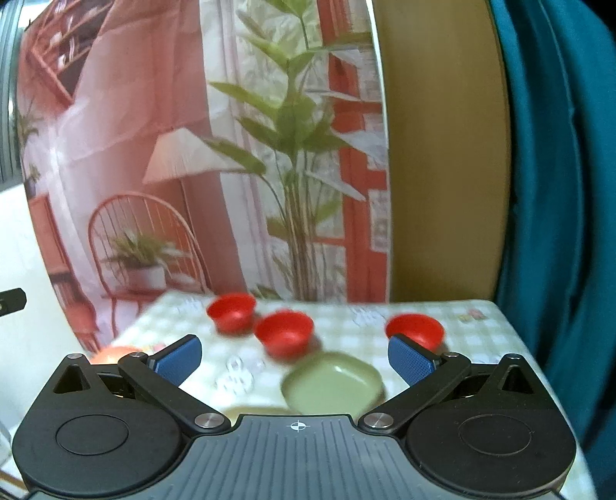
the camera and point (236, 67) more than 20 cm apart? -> Yes.
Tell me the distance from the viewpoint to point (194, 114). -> 60.6 cm.
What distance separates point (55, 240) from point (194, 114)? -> 73.4 cm.
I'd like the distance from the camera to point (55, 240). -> 80.9 cm.
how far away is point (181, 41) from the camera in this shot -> 51.9 cm.
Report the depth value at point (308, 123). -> 59.6 cm.
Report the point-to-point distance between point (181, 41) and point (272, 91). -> 29.3 cm.
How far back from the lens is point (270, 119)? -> 60.2 cm.
